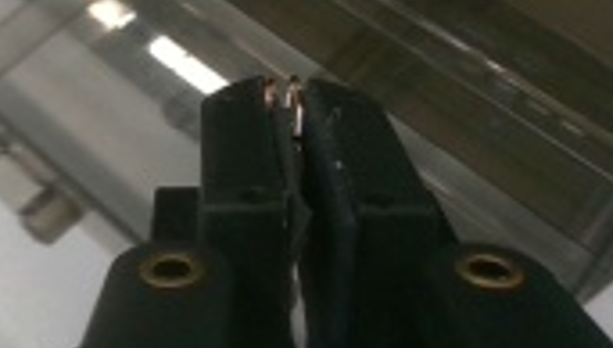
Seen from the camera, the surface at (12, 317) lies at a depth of 242 mm.
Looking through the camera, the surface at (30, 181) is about 173 mm away.
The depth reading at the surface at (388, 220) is 77 mm.
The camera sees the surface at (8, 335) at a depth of 240 mm.
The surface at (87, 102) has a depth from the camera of 285 mm.
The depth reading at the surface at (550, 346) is 65 mm.
